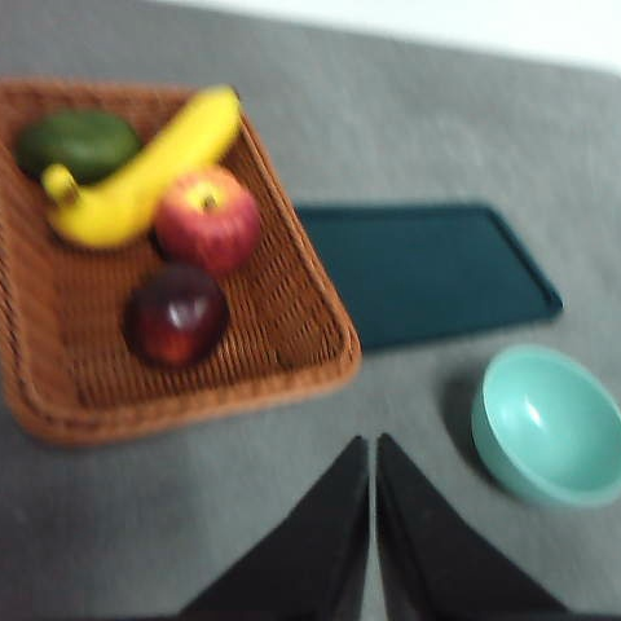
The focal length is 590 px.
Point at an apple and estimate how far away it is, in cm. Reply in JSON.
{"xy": [206, 223], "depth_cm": 38.5}
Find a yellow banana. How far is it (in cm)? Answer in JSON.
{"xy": [106, 214], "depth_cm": 37.3}
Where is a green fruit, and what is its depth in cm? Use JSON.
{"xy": [92, 141], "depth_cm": 41.1}
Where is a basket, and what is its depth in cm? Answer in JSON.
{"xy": [76, 388], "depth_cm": 35.1}
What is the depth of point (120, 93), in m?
0.45
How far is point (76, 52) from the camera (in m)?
0.56
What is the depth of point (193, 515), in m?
0.34
